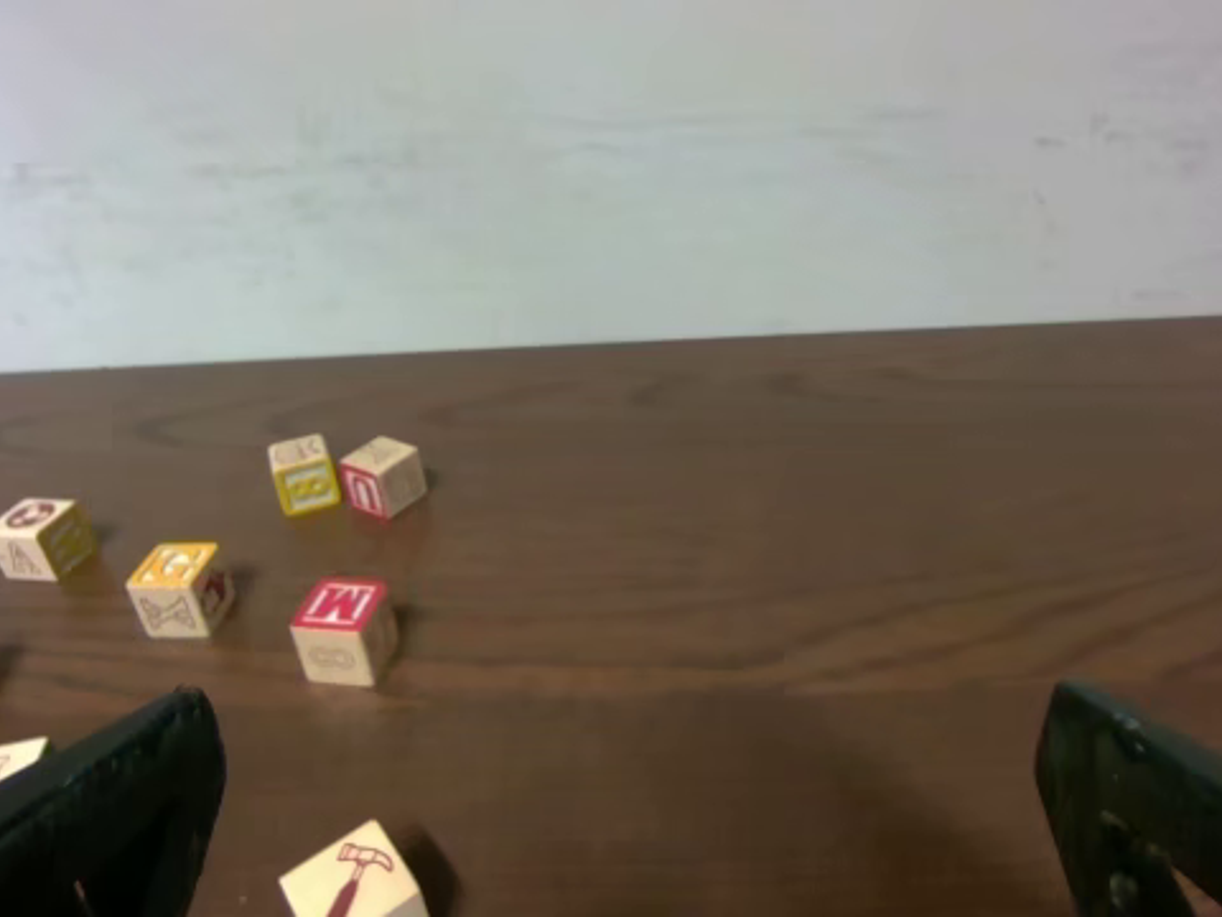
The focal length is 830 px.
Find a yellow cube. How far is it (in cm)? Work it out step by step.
Position in the image: (301, 462)
Opposite edges: (295, 439), (313, 510)
Size in pixels = √((313 − 295)² + (510 − 439)²) = 73 px
Actual size ≈ 4.0 cm
Depth = focal length × actual size ÷ size in pixels = 830 × 4.0 ÷ 73 = 45.5 cm
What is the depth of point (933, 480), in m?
0.441
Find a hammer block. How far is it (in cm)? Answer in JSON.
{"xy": [352, 880], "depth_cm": 23.5}
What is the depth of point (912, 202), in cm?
56.2
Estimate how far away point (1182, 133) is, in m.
0.541
